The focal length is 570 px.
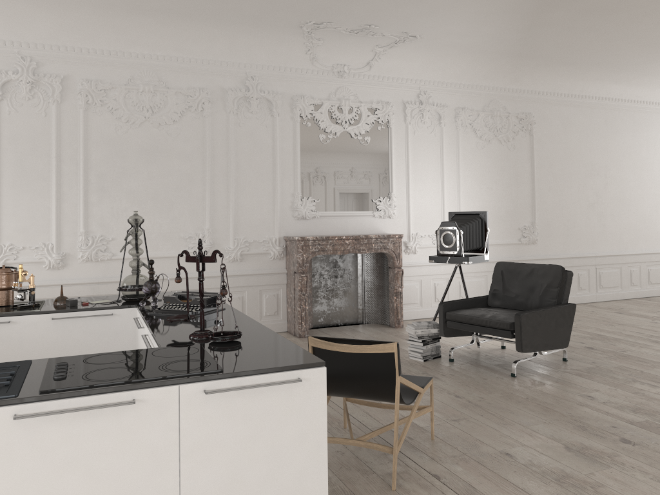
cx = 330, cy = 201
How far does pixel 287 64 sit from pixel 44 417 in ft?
20.3

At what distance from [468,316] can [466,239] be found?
1221 millimetres

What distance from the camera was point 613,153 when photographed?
386 inches

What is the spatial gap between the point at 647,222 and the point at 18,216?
981 cm

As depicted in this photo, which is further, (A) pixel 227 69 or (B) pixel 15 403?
(A) pixel 227 69

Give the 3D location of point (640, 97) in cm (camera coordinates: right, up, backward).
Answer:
(547, 185, -1005)

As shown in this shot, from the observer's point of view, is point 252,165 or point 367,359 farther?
point 252,165

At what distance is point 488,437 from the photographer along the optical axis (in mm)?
3765

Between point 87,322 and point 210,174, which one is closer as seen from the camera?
point 87,322

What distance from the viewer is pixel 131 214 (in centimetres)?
672

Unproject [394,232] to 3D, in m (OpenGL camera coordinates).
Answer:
(0.92, -0.43, -8.08)

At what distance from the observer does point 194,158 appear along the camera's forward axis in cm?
702

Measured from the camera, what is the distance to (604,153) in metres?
9.72

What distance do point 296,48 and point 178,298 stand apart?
4.67 meters

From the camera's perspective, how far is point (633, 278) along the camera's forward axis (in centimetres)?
986

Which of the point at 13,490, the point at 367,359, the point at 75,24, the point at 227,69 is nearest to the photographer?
the point at 13,490

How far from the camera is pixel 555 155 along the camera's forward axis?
9.30 meters

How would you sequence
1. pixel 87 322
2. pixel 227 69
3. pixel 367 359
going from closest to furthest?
pixel 367 359, pixel 87 322, pixel 227 69

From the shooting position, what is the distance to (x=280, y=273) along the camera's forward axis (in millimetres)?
7375

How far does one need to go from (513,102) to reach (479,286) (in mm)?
2947

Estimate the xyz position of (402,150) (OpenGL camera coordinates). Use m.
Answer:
(1.04, 0.74, -8.17)

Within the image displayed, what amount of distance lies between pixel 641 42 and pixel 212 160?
602cm

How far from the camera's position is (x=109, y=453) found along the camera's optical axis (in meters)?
1.96
